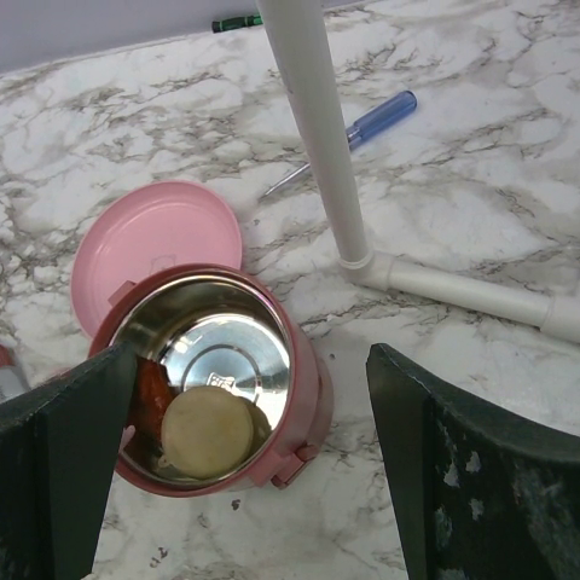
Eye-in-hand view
**Suppose a robot must pull the pink plate near 168,224, not push it, so it lines up with the image centre. Which side of the pink plate near 168,224 should the gripper hold, right or left?**
right

**If a curtain were drawn across the photo starting from the right edge, would the pink plate near 168,224 be hidden before the centre is?**
no

